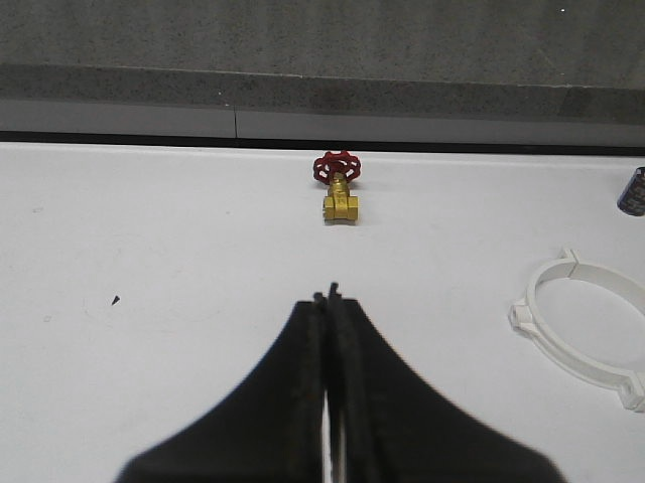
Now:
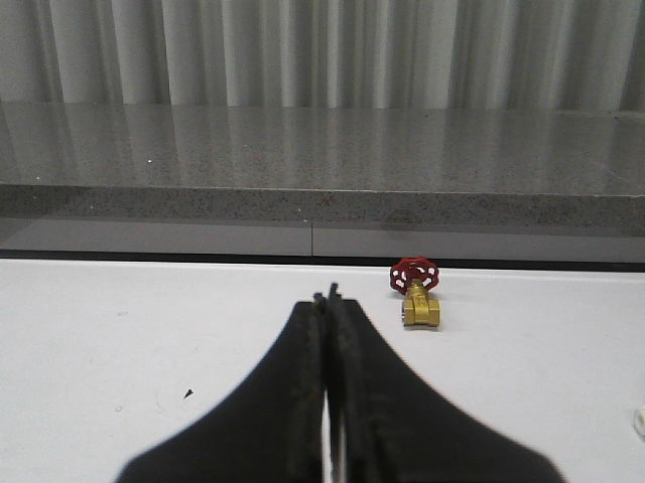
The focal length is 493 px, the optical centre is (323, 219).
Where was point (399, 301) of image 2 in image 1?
[321, 193]
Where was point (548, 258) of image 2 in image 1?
[467, 142]
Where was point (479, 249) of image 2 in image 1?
[403, 133]
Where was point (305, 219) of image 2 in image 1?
[227, 103]
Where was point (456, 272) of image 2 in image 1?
[376, 156]
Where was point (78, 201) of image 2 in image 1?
out of view
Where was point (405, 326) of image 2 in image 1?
[325, 221]
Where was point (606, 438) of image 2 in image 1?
[484, 329]
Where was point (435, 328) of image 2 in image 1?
[353, 222]
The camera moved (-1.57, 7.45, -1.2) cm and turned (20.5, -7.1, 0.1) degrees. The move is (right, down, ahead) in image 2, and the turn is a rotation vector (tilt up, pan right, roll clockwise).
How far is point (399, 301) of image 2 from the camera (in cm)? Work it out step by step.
Same point in image 1: (321, 193)
Lens distortion: small
Corrected for the turn = (321, 193) rotated by (-20.5, 7.1, -0.1) degrees = (385, 375)
Parallax in y = 375 - 301 = 74 px
Pixels from centre = 375 - 219 = 156 px
Depth = (focal length · move down - pixels from centre · move ahead) / parallax = (493 · 7.45 - 156 · (-1.2)) / 74 = (3672.85 - (-187.2)) / 74 = 3860.05 / 74 = 52.2 cm
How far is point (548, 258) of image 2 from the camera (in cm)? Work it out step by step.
Same point in image 1: (467, 142)
Lens distortion: small
Corrected for the turn = (467, 142) rotated by (-20.5, 7.1, -0.1) degrees = (538, 321)
Parallax in y = 321 - 258 = 63 px
Pixels from centre = 321 - 219 = 102 px
Depth = (focal length · move down - pixels from centre · move ahead) / parallax = (493 · 7.45 - 102 · (-1.2)) / 63 = (3672.85 - (-122.4)) / 63 = 3795.25 / 63 = 60.2 cm
